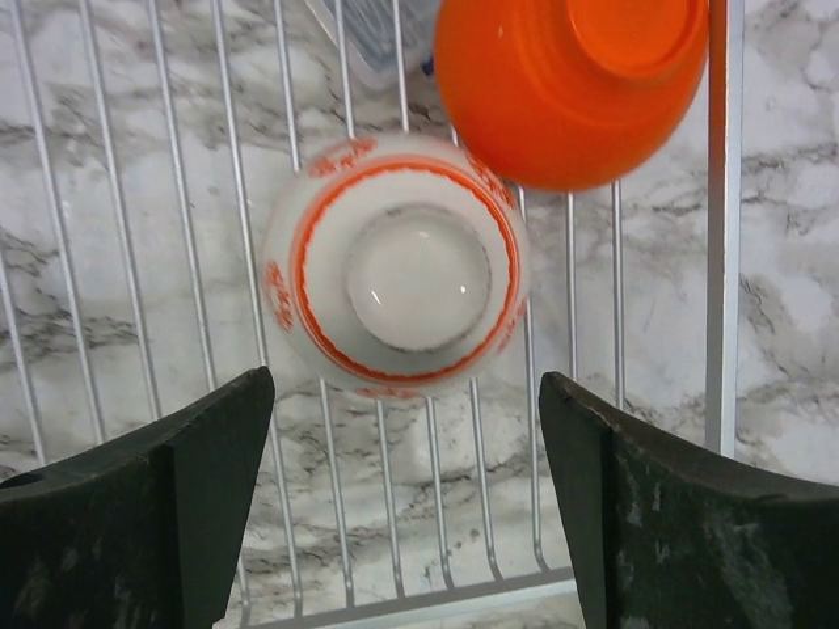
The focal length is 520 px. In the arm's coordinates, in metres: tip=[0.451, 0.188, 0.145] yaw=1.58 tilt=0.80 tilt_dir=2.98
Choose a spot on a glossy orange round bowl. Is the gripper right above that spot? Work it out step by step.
Glossy orange round bowl: at (564, 92)
Going straight down, the gripper lands at: (393, 368)
Error right in the image ≈ 0.060 m
Error up in the image ≈ 0.093 m
Image right, in the arm's axes = (cos(yaw), sin(yaw)) = (cos(1.58), sin(1.58)) = (-0.009, 1.000)
Image up, in the arm's axes = (-sin(yaw), cos(yaw)) = (-1.000, -0.009)
Move = error right × image right + error up × image up = 0.060 × (-0.009, 1.000) + 0.093 × (-1.000, -0.009) = (-0.094, 0.059) m
Goal = tip + move = (0.451, 0.188) + (-0.094, 0.059) = (0.357, 0.247) m
Distance to move = √((-0.094)² + 0.059²) = 0.111 m
Lined up (within 0.02 m)? 0.111 ≥ 0.02, so no
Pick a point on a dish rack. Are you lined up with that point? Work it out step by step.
Dish rack: at (548, 582)
Going straight down, the gripper lands at: (393, 368)
Error right in the image ≈ 0.073 m
Error up in the image ≈ -0.111 m
Image right, in the arm's axes = (cos(yaw), sin(yaw)) = (cos(1.58), sin(1.58)) = (-0.009, 1.000)
Image up, in the arm's axes = (-sin(yaw), cos(yaw)) = (-1.000, -0.009)
Move = error right × image right + error up × image up = 0.073 × (-0.009, 1.000) + (-0.111) × (-1.000, -0.009) = (0.110, 0.074) m
Goal = tip + move = (0.451, 0.188) + (0.110, 0.074) = (0.561, 0.262) m
Distance to move = √(0.110² + 0.074²) = 0.133 m
Lined up (within 0.02 m)? 0.133 ≥ 0.02, so no
